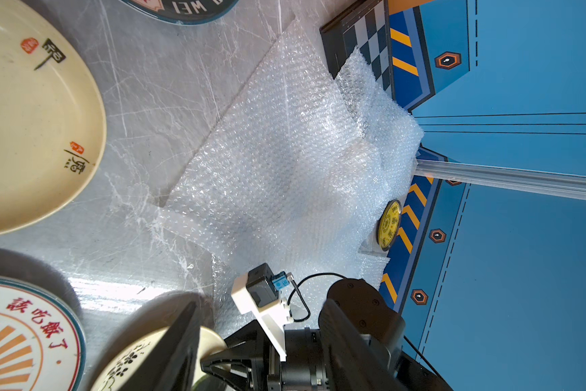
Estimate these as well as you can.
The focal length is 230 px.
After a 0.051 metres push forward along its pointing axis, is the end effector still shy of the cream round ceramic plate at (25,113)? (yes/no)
Yes.
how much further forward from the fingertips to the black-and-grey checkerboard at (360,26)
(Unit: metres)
About 0.368 metres.
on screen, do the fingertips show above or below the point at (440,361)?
Above.
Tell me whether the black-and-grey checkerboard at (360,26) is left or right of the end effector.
Right.
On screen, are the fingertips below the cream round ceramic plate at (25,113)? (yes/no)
Yes.
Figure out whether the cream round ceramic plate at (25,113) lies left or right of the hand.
Left.
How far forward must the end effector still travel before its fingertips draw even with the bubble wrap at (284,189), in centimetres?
About 25.9 centimetres.
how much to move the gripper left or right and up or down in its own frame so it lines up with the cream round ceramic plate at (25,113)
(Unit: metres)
0.171 metres left / 0.058 metres up.
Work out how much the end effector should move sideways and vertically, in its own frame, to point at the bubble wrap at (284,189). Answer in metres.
0.035 metres right / 0.082 metres down.
